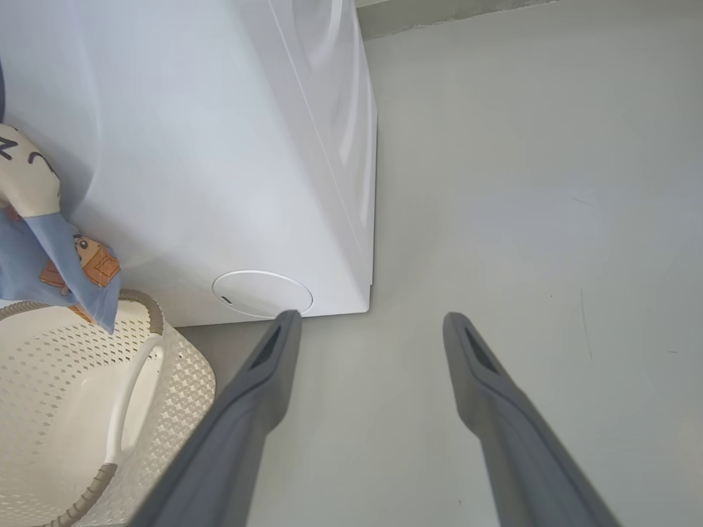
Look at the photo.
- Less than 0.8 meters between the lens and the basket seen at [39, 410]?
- Yes.
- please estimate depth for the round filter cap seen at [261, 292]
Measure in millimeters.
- 383 millimeters.
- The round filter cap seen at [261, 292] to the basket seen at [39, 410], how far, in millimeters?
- 365 millimeters.
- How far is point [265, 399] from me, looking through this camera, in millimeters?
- 72 millimeters.
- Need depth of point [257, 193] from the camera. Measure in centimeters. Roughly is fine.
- 26 centimeters.
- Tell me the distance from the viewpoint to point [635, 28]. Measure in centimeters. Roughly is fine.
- 61 centimeters.
